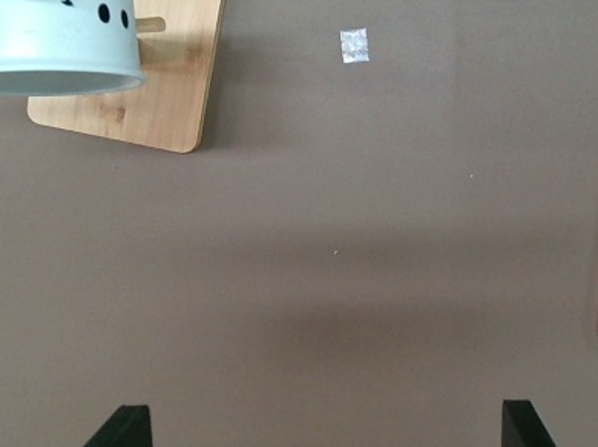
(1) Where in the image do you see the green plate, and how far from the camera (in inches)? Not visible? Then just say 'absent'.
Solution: absent
(2) Where in the image can you see the small pale scrap? Not visible? Then just say 'absent'.
Solution: (354, 45)
